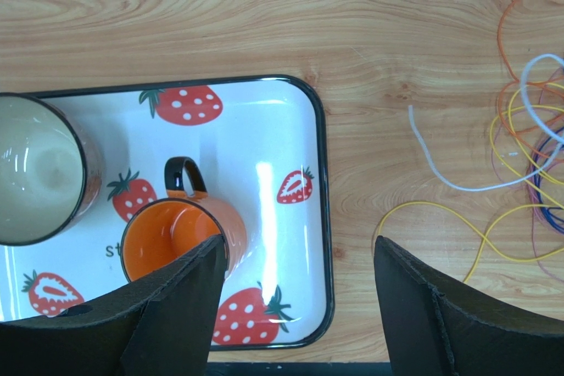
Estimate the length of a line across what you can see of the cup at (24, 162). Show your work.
Actual size: about 12.7 cm
Opposite edges: (24, 95), (24, 245)
Size in pixels = 245 - 95 = 150 px
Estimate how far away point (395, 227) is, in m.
0.358
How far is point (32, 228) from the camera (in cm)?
31.6
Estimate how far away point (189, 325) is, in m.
0.101
